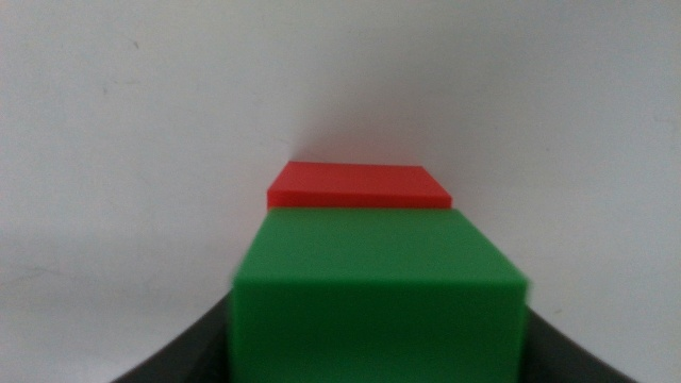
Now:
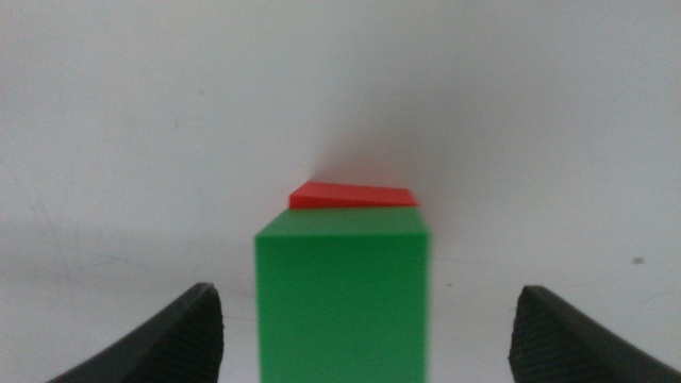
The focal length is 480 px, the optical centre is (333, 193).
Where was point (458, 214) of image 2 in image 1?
[485, 195]
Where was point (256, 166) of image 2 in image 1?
[220, 143]
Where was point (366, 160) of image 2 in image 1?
[365, 129]
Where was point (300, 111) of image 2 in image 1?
[275, 66]
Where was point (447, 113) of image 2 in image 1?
[471, 62]
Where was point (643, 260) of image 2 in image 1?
out of view
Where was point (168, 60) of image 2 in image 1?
[89, 0]
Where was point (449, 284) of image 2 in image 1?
hidden
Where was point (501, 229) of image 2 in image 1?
[541, 212]
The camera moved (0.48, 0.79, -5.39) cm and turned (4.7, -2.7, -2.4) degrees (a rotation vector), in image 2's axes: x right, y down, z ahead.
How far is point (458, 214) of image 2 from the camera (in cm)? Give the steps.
In image 1: (485, 195)
Lens distortion: small
Corrected for the turn = (485, 195) rotated by (-4.7, 2.7, 2.4) degrees = (510, 242)
Disparity in x = 510 - 458 = 52 px
Pixels from centre = 510 - 333 = 177 px
Depth = (focal length × move right - pixels from centre × move ahead) / disparity = (480 × 0.48 - 177 × (-5.39)) / 52 = (230.4 - (-954.03)) / 52 = 1184.43 / 52 = 22.8 cm
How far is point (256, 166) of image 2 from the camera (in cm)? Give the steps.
In image 1: (220, 143)
Lens distortion: small
Corrected for the turn = (220, 143) rotated by (-4.7, 2.7, 2.4) degrees = (246, 179)
Disparity in y = 179 - 166 = 13 px
Pixels from centre = 179 - 193 = -14 px
Depth = (focal length × move down - pixels from centre × move ahead) / disparity = (480 × 0.79 - (-14) × (-5.39)) / 13 = (379.2 - 75.46) / 13 = 303.74 / 13 = 23.4 cm
